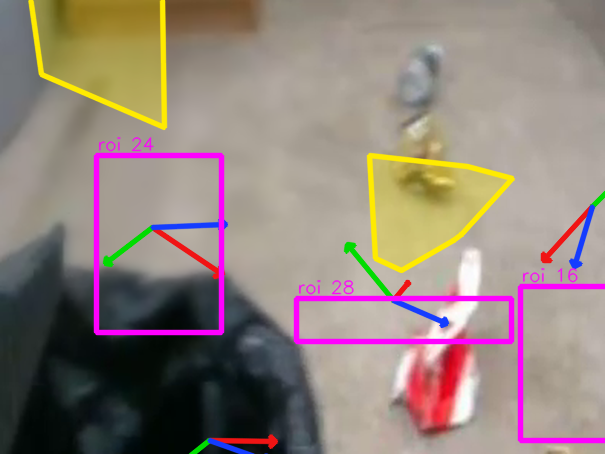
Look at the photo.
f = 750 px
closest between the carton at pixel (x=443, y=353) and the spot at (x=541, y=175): the carton at pixel (x=443, y=353)
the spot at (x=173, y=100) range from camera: 132.2 cm
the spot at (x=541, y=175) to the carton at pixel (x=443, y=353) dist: 42.4 cm
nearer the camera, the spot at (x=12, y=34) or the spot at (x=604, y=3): the spot at (x=12, y=34)
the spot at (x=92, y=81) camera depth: 139.5 cm
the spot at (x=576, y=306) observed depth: 86.4 cm
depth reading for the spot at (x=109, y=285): 37.7 cm
